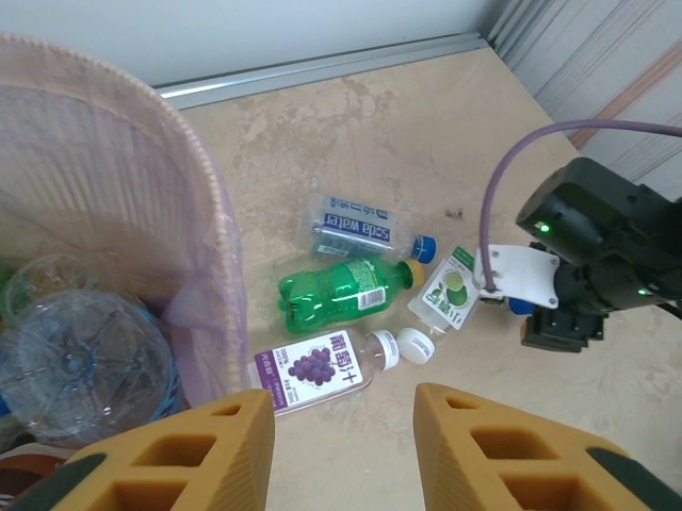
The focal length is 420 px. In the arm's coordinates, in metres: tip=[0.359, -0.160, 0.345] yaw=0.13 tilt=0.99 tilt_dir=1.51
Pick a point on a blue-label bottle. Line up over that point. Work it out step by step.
Blue-label bottle: at (357, 226)
Going straight down, the gripper lands at: (236, 460)
Error right in the image ≈ 0.096 m
Error up in the image ≈ 0.228 m
Image right, in the arm's axes = (cos(yaw), sin(yaw)) = (cos(0.13), sin(0.13)) = (0.992, 0.130)
Image up, in the arm's axes = (-sin(yaw), cos(yaw)) = (-0.130, 0.992)
Move = error right × image right + error up × image up = 0.096 × (0.992, 0.130) + 0.228 × (-0.130, 0.992) = (0.066, 0.239) m
New position = tip + move = (0.359, -0.160) + (0.066, 0.239) = (0.425, 0.079) m
Length of the move = √(0.066² + 0.239²) = 0.248 m
Already lined up (within 0.02 m)? 0.248 ≥ 0.02, so no
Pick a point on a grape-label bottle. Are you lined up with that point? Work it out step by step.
Grape-label bottle: at (321, 365)
Going straight down, the gripper lands at: (236, 460)
Error right in the image ≈ 0.065 m
Error up in the image ≈ 0.080 m
Image right, in the arm's axes = (cos(yaw), sin(yaw)) = (cos(0.13), sin(0.13)) = (0.992, 0.130)
Image up, in the arm's axes = (-sin(yaw), cos(yaw)) = (-0.130, 0.992)
Move = error right × image right + error up × image up = 0.065 × (0.992, 0.130) + 0.080 × (-0.130, 0.992) = (0.054, 0.088) m
New position = tip + move = (0.359, -0.160) + (0.054, 0.088) = (0.413, -0.072) m
Length of the move = √(0.054² + 0.088²) = 0.103 m
Lined up (within 0.02 m)? 0.103 ≥ 0.02, so no
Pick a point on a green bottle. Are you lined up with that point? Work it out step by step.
Green bottle: at (341, 293)
Going straight down, the gripper lands at: (236, 460)
Error right in the image ≈ 0.079 m
Error up in the image ≈ 0.149 m
Image right, in the arm's axes = (cos(yaw), sin(yaw)) = (cos(0.13), sin(0.13)) = (0.992, 0.130)
Image up, in the arm's axes = (-sin(yaw), cos(yaw)) = (-0.130, 0.992)
Move = error right × image right + error up × image up = 0.079 × (0.992, 0.130) + 0.149 × (-0.130, 0.992) = (0.059, 0.158) m
New position = tip + move = (0.359, -0.160) + (0.059, 0.158) = (0.418, -0.002) m
Length of the move = √(0.059² + 0.158²) = 0.169 m
Lined up (within 0.02 m)? 0.169 ≥ 0.02, so no
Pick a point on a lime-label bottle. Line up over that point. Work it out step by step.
Lime-label bottle: at (448, 293)
Going straight down, the gripper lands at: (236, 460)
Error right in the image ≈ 0.207 m
Error up in the image ≈ 0.171 m
Image right, in the arm's axes = (cos(yaw), sin(yaw)) = (cos(0.13), sin(0.13)) = (0.992, 0.130)
Image up, in the arm's axes = (-sin(yaw), cos(yaw)) = (-0.130, 0.992)
Move = error right × image right + error up × image up = 0.207 × (0.992, 0.130) + 0.171 × (-0.130, 0.992) = (0.183, 0.197) m
New position = tip + move = (0.359, -0.160) + (0.183, 0.197) = (0.542, 0.037) m
Length of the move = √(0.183² + 0.197²) = 0.269 m
Already lined up (within 0.02 m)? 0.269 ≥ 0.02, so no
